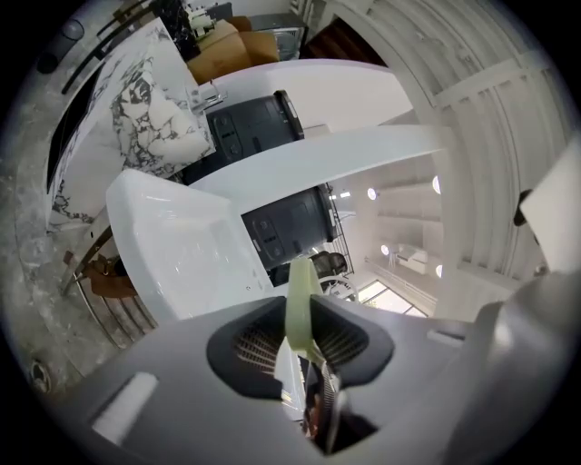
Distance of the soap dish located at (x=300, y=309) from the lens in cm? 9.7 cm.
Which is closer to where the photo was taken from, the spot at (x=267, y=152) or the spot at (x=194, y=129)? The spot at (x=194, y=129).
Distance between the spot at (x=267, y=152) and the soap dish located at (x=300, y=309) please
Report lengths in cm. 61.0 cm.
